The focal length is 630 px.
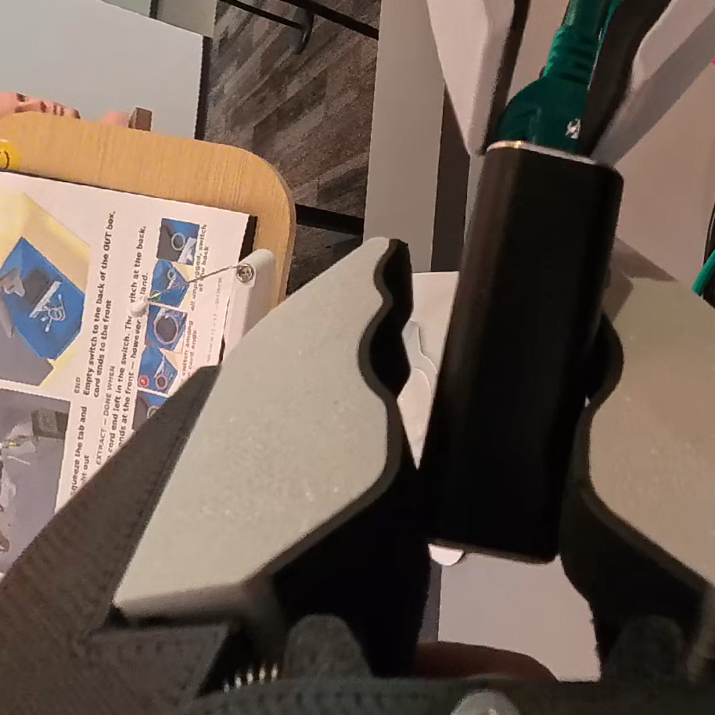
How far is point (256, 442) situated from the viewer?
0.085m

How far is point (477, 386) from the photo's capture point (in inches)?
3.46

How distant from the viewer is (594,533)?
6.8 centimetres

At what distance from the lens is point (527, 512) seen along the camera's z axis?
0.285ft

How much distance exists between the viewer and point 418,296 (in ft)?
1.809

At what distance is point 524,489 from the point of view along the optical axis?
87 mm

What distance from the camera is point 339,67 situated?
8.700ft

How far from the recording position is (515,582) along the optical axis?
1.399 ft

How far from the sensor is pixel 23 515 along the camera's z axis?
0.501m
